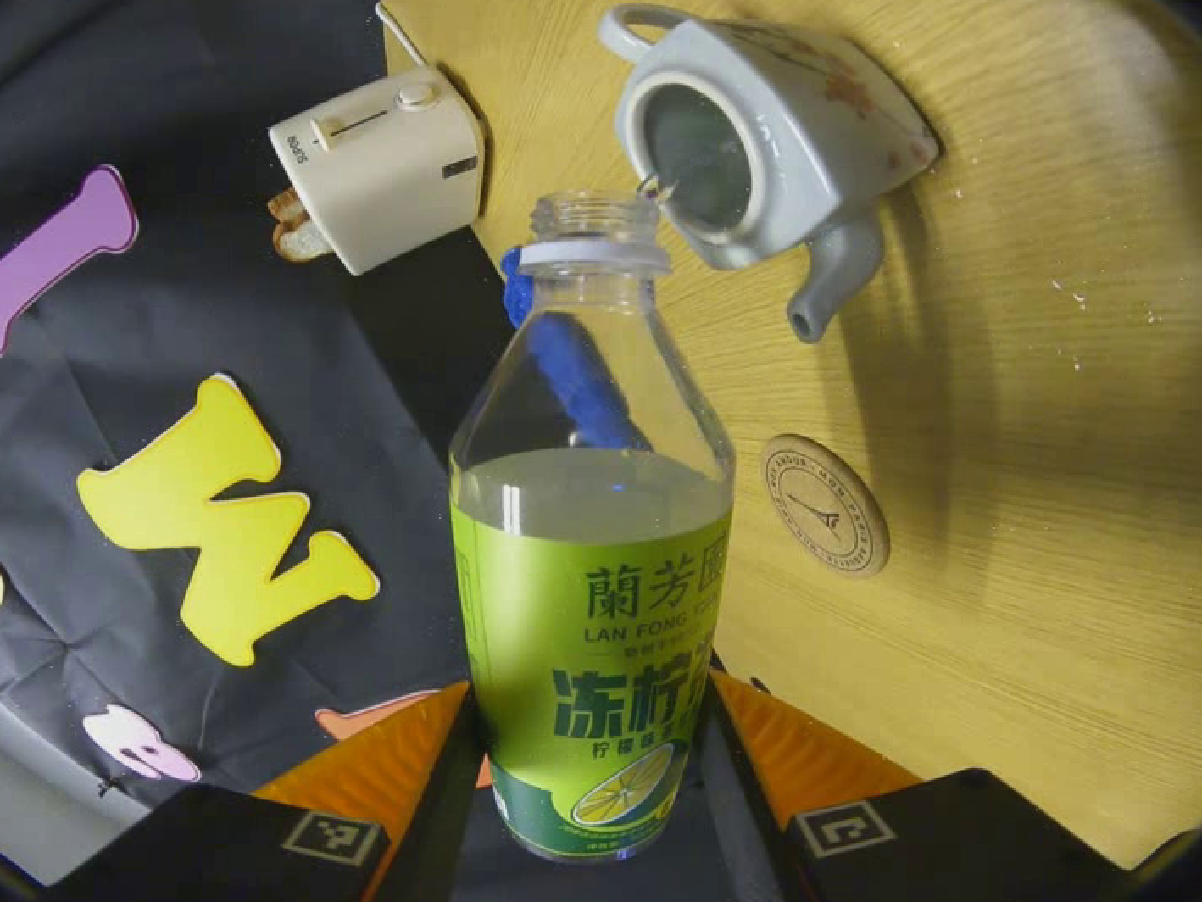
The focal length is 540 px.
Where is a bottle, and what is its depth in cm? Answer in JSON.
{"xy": [592, 448], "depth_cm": 9.6}
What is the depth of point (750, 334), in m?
0.259
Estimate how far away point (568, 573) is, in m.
0.094
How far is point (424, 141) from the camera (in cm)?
30.4
